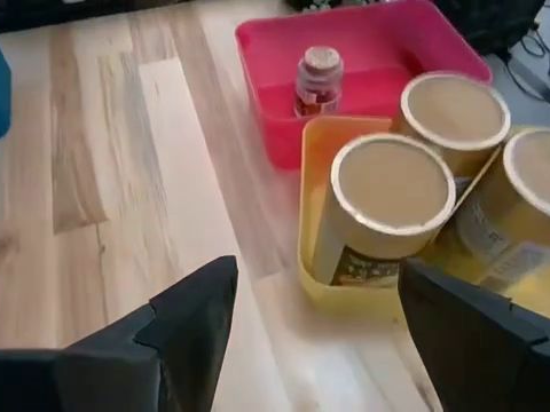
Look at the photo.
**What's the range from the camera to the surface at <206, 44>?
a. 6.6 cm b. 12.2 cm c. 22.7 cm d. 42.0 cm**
d. 42.0 cm

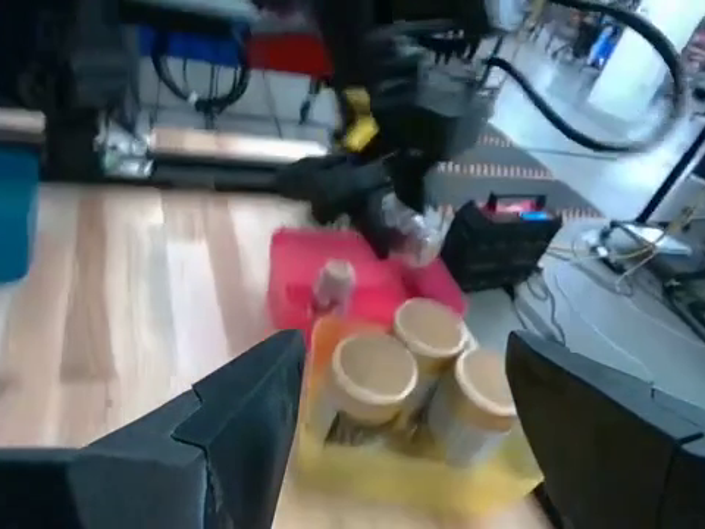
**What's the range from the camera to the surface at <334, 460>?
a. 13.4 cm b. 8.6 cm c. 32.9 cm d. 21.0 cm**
c. 32.9 cm

